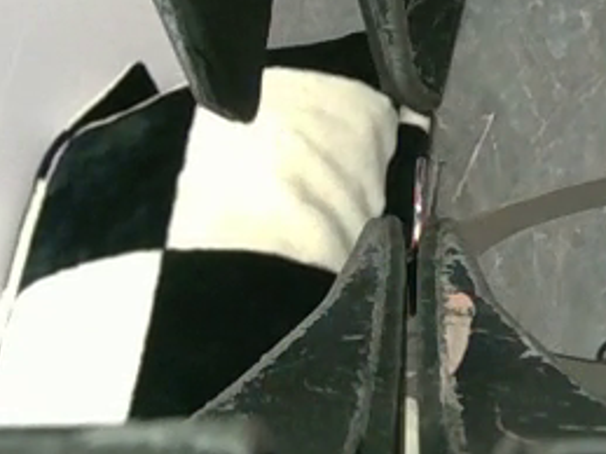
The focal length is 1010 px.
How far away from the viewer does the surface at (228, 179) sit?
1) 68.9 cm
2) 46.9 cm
1

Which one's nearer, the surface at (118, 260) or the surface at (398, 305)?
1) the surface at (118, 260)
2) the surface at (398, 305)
2

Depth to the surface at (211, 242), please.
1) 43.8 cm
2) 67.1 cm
2

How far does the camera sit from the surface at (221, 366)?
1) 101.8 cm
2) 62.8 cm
2

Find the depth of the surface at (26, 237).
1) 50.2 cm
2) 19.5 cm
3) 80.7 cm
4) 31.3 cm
3

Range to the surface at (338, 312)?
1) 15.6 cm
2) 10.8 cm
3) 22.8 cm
2

